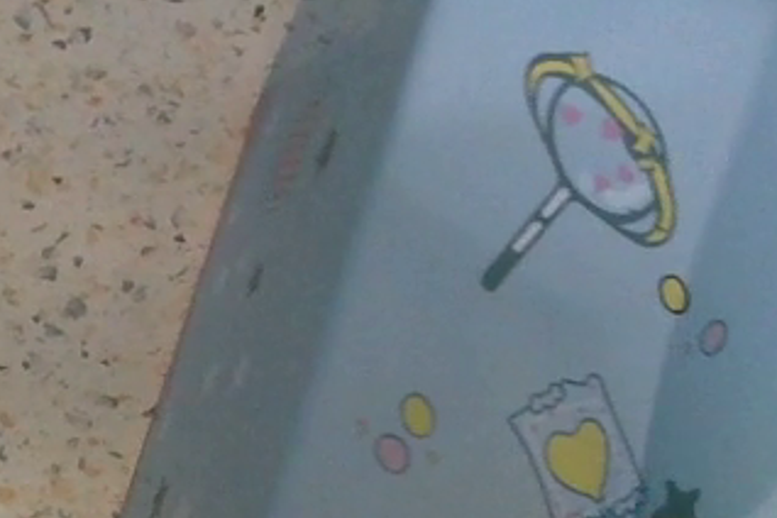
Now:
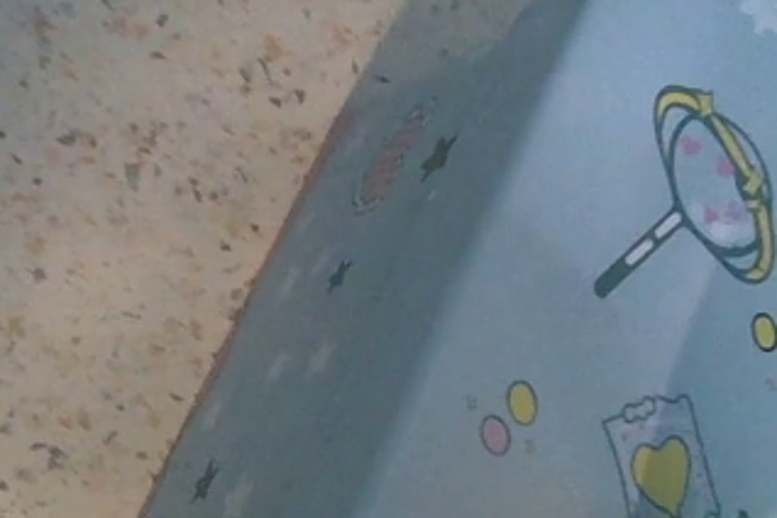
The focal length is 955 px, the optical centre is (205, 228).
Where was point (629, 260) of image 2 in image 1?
moved
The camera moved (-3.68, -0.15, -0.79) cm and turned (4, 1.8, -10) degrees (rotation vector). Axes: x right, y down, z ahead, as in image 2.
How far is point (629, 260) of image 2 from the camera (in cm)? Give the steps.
In image 1: it moved, so can't triangulate
Depth ≈ 9.8 cm
